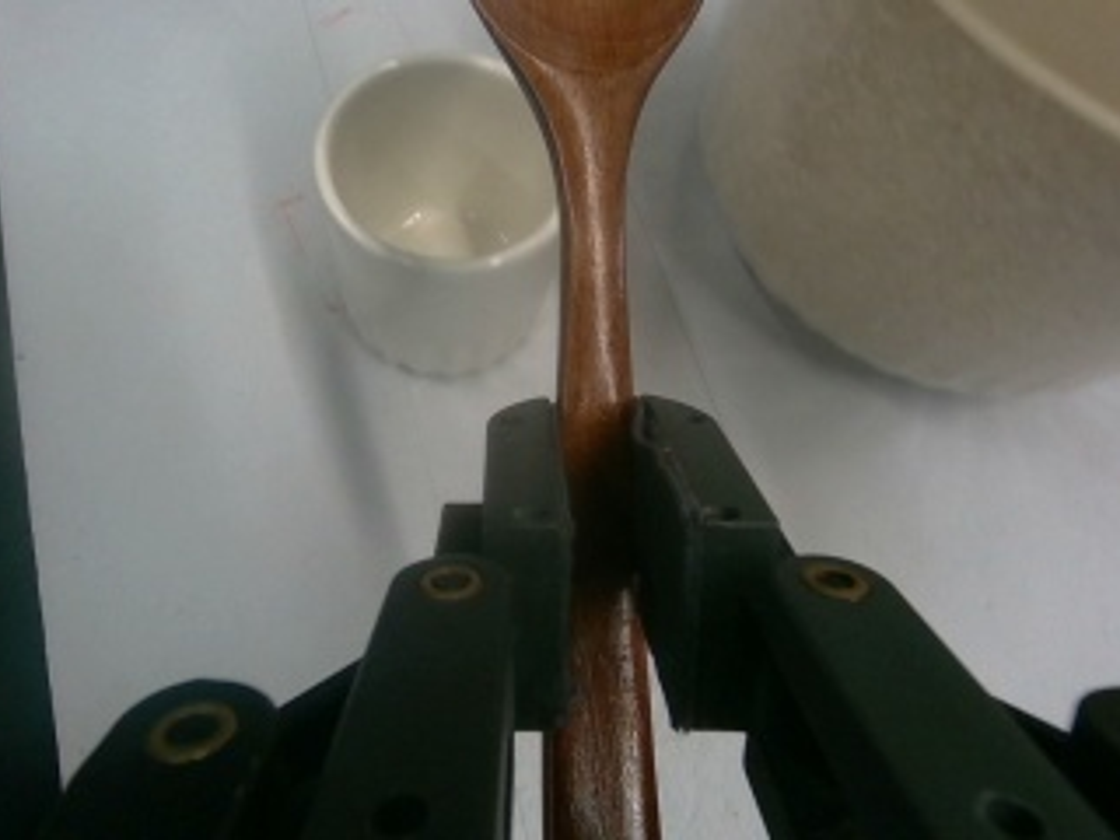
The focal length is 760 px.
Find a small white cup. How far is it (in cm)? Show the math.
Location: (432, 155)
Edge pixels: (412, 56), (472, 369)
Span in the image = sqrt((472 - 412)**2 + (369 - 56)**2) = 319 px
Physical span ~ 8.5 cm
Distance = focal length * physical span / span in the image = 760 * 8.5 / 319 = 20.3 cm
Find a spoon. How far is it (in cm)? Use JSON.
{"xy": [586, 47], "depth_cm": 9.5}
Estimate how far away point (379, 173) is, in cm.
20.9
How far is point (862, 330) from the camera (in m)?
0.215
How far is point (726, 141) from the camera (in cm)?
22.6
